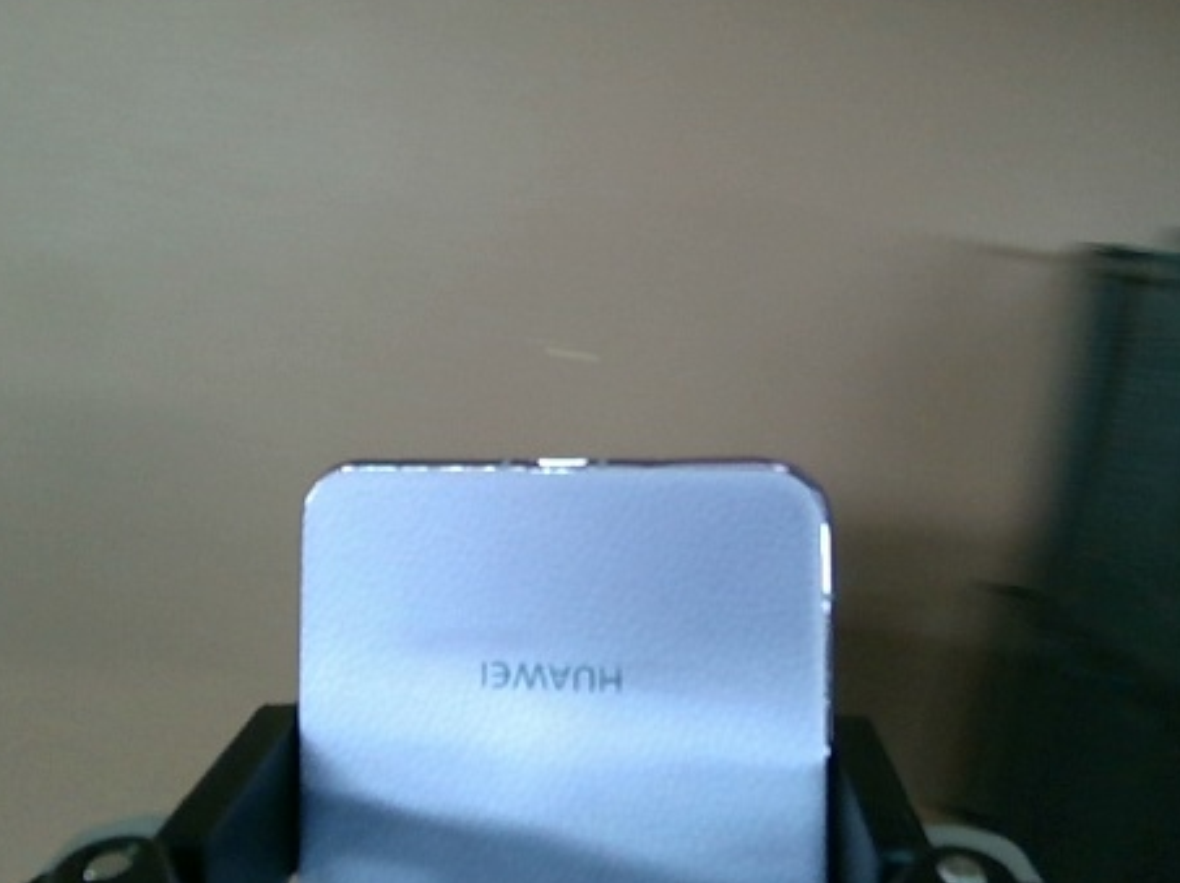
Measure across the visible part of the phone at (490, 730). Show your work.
Real size ≈ 7.5 cm
Edge pixels: (300, 730), (829, 730)
Size in the image = 829 - 300 = 529 px
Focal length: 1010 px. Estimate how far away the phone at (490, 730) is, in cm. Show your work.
Distance = focal length × real size / size in the image = 1010 × 7.5 / 529 = 14.3 cm
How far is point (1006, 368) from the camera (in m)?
0.383
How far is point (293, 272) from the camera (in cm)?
36.6
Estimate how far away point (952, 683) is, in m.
0.389
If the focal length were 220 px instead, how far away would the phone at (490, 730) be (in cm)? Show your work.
Distance = focal length × real size / size in the image = 220 × 7.5 / 529 = 3.1 cm
